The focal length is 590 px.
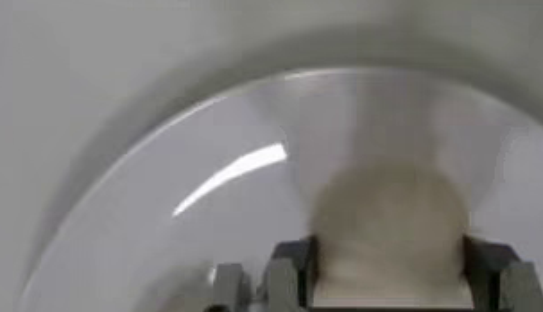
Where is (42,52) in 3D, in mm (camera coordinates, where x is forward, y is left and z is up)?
(305, 111, 51)

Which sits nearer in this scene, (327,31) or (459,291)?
(459,291)

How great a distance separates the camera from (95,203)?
0.929 feet

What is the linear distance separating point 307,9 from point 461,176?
11.4 cm

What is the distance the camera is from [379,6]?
11.46 inches

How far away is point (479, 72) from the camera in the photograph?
0.950 ft

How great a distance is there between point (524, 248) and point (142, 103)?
0.667 ft

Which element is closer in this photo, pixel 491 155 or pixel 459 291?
pixel 459 291

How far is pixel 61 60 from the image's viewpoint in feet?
0.999

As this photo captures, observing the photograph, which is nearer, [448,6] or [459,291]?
[459,291]

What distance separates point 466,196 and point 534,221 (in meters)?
0.036

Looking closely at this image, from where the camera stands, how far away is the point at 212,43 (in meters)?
0.299

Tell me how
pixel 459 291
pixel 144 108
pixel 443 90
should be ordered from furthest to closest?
1. pixel 144 108
2. pixel 443 90
3. pixel 459 291

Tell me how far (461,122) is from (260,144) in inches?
3.79

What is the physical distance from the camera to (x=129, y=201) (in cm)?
28.6

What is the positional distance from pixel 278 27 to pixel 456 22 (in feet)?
0.299

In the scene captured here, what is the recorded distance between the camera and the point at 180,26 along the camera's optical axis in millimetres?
299

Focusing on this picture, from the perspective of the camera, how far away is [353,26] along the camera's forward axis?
29.3cm

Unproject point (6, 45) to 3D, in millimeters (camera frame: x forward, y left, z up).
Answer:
(306, 128, 55)

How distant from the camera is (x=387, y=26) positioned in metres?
0.291

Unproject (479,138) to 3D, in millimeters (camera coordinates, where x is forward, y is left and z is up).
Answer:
(270, -100, 8)

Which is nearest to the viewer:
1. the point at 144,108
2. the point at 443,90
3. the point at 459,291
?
the point at 459,291

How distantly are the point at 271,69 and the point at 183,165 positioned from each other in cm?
6.4
